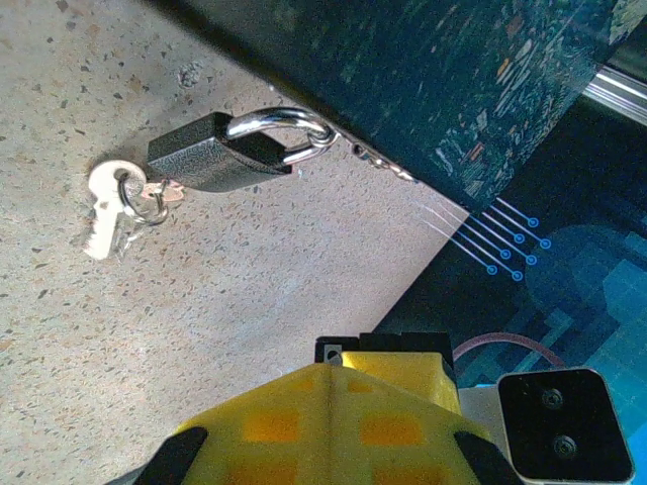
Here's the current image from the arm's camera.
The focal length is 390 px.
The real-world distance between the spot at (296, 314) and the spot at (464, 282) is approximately 46.3 centimeters.
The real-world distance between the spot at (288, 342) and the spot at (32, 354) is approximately 26.3 centimeters.
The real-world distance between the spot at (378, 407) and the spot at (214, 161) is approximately 7.4 centimeters.
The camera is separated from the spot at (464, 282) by 72.9 centimeters.
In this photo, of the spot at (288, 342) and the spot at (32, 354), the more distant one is the spot at (288, 342).
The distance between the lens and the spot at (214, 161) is 10.6 centimeters.
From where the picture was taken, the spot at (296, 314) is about 36.5 centimeters away.
